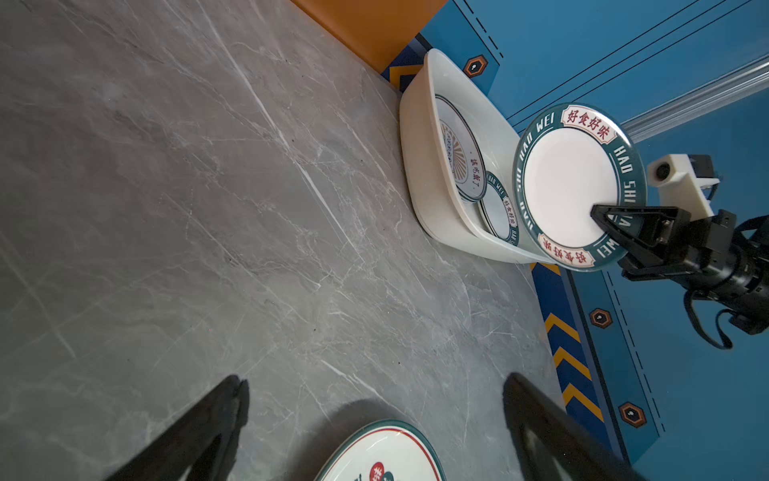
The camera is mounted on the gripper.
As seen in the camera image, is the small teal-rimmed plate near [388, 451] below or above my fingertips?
Below.
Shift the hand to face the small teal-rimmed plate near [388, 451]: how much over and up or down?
Right 0.6 in / down 8.1 in.
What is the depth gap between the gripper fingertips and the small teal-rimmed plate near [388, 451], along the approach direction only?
3.4 in.
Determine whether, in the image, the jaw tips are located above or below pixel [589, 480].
Above.
